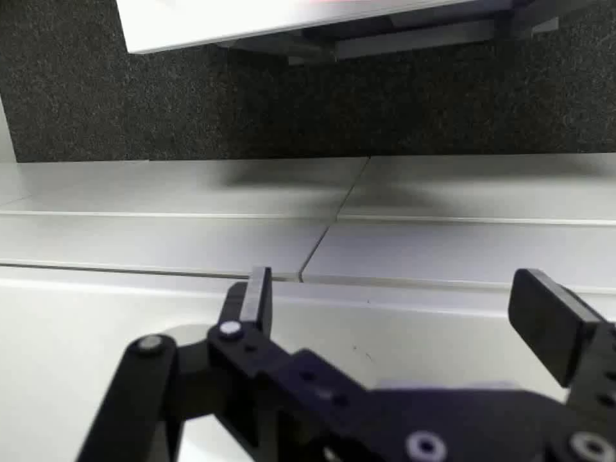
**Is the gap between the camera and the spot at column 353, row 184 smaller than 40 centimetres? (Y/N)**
N.

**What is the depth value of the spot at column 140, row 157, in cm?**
139.2

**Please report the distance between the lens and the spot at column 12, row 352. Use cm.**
44.9

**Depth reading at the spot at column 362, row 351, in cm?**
35.4

